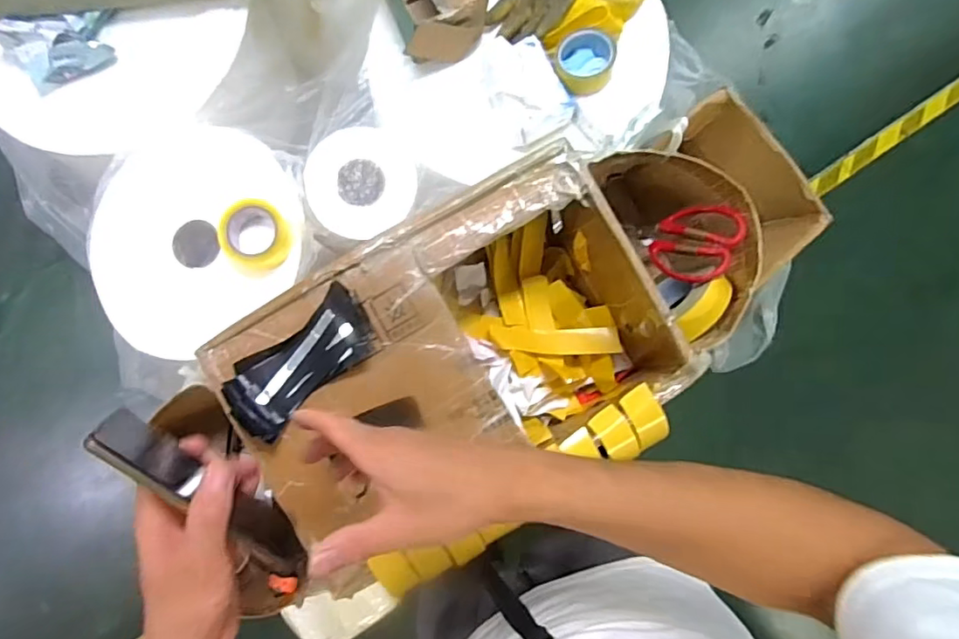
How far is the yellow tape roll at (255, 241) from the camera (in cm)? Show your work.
Opposite edges: (217, 237), (293, 237)
Real size ≈ 12.5 cm
Size in the image = 293 - 217 = 76 px
Focal length ≈ 550 px
Distance = focal length · real size / size in the image = 550 · 12.5 / 76 = 90.5 cm
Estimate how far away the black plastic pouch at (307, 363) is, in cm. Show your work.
Opposite edges: (234, 422), (363, 306)
Real size ≈ 17.8 cm
Size in the image = √((363 - 234)² + (422 - 306)²) = 173 px
Distance = focal length · real size / size in the image = 550 · 17.8 / 173 = 56.6 cm
